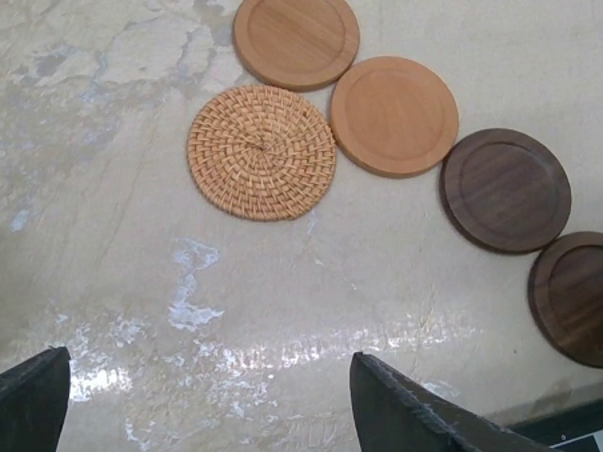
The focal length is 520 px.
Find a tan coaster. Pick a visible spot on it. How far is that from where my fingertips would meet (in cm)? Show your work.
Where the fingertips would meet: at (209, 363), depth ~ 14.8 cm
Tan coaster: at (296, 32), depth ~ 36.6 cm
Ahead = object depth - fingertip depth = 36.6 - 14.8 = 21.8 cm
Right of the fingertips ~ 5.0 cm
Down from the fingertips ~ -19.8 cm
Distance = sqrt(ahead**2 + right**2 + down**2) = sqrt(21.8**2 + 5.0**2 + (-19.8)**2) = 29.9 cm
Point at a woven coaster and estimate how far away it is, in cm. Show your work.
Pixel: (260, 143)
Edge pixels: (187, 152), (335, 152)
Apparent size = 335 - 187 = 148 px
Physical size ~ 9.9 cm
Depth = focal length * physical size / apparent size = 520 * 9.9 / 148 = 34.8 cm
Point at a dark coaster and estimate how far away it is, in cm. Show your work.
Pixel: (503, 183)
Edge pixels: (440, 191), (570, 191)
Apparent size = 570 - 440 = 130 px
Physical size ~ 9.1 cm
Depth = focal length * physical size / apparent size = 520 * 9.1 / 130 = 36.4 cm
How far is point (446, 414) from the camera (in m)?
0.096
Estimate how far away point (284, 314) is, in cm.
32.6
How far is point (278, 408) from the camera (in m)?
0.312
